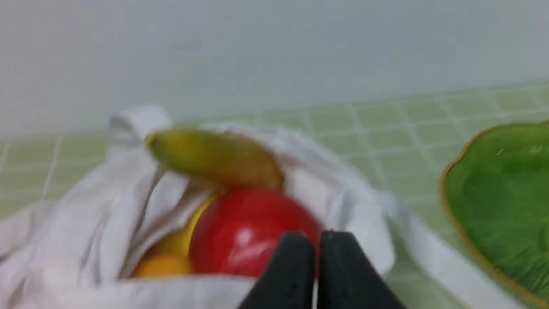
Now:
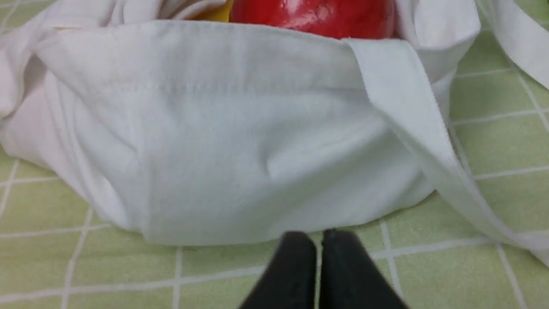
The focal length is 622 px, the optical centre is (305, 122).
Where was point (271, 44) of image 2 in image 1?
[225, 292]
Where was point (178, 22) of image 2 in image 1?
[150, 281]
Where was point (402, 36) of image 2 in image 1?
hidden
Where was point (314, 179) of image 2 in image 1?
out of view
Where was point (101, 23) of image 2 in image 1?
[81, 262]
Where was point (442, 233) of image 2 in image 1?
out of view
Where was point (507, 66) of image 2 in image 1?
[420, 274]
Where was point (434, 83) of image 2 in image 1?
out of view
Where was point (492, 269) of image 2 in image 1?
out of view
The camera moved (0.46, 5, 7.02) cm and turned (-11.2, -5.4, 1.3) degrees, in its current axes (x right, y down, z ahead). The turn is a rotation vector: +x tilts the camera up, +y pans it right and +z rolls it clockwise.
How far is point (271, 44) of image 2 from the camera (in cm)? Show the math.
Match in image 1: (225, 292)
Lens distortion: small
Corrected for the turn = (225, 292) rotated by (11.2, 5.4, -1.3) degrees = (288, 167)
Disparity in y = 167 - 44 = 123 px
Pixels from centre = 167 - 122 = 45 px
Depth = (focal length × move down - pixels from centre × move ahead) / disparity = (622 × 5 - 45 × 7.02) / 123 = (3110 - 315.9) / 123 = 2794.1 / 123 = 22.7 cm
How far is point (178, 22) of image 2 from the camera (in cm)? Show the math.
Match in image 1: (150, 281)
Lens distortion: small
Corrected for the turn = (150, 281) rotated by (11.2, 5.4, -1.3) degrees = (217, 157)
Disparity in y = 157 - 22 = 135 px
Pixels from centre = 157 - 122 = 35 px
Depth = (focal length × move down - pixels from centre × move ahead) / disparity = (622 × 5 - 35 × 7.02) / 135 = (3110 - 245.7) / 135 = 2864.3 / 135 = 21.2 cm
